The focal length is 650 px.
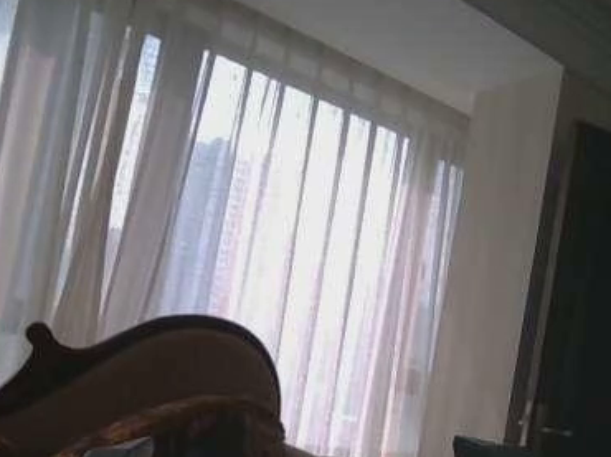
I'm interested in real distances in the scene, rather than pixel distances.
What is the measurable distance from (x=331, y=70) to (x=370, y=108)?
0.917ft

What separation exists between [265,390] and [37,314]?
89.2cm

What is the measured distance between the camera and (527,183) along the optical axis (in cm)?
255.1

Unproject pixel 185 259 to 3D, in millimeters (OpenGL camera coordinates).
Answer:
(-491, -130, -2649)

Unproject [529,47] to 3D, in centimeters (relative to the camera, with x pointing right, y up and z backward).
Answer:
(80.1, 64.7, -246.6)

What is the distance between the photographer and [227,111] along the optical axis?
2.801 meters

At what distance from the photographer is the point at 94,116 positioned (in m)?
2.451

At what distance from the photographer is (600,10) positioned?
261.4 cm

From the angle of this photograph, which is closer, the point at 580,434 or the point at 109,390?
the point at 109,390

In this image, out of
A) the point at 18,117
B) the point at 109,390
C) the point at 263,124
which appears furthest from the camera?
the point at 263,124

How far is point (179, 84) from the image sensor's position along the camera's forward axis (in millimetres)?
2680

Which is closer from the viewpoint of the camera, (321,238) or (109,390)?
(109,390)

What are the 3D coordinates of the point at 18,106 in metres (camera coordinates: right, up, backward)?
(-1.010, 0.429, -2.294)

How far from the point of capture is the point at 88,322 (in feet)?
7.718

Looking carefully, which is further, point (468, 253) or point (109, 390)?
point (468, 253)

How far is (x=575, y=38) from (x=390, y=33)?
69.4 cm

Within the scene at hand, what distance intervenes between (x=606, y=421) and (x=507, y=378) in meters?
0.394

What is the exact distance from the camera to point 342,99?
10.386 feet

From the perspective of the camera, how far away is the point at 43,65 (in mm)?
2357

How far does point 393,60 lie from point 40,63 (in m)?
1.401

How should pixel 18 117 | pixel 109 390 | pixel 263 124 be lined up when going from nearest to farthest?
pixel 109 390 < pixel 18 117 < pixel 263 124

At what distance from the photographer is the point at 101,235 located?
2415 millimetres

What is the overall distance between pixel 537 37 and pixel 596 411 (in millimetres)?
1373
